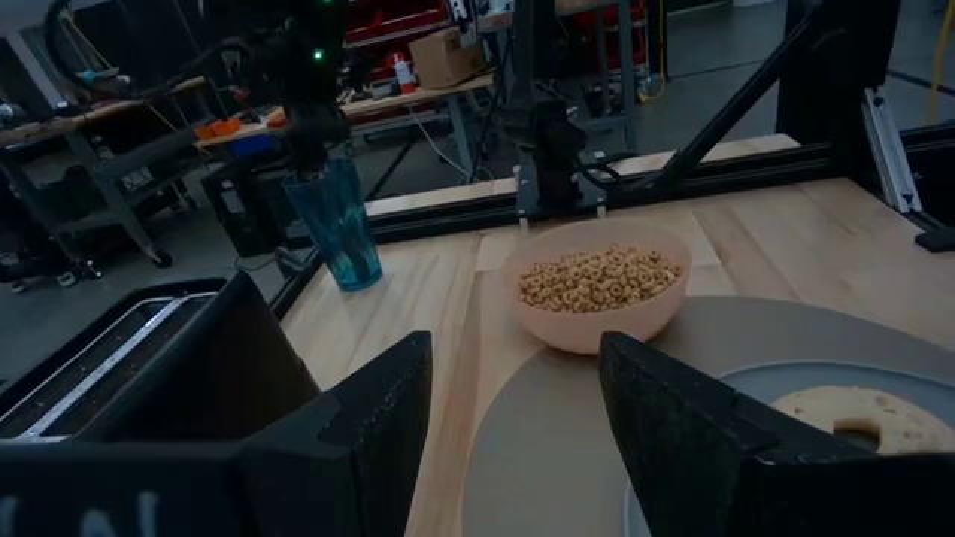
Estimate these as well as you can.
Please estimate the real-world length of the box at (449,61), taking its longest visible dimension. No need to be exact. -> 39 cm.
The box at (449,61) is how far from the camera? No need to be exact. -> 256 cm.
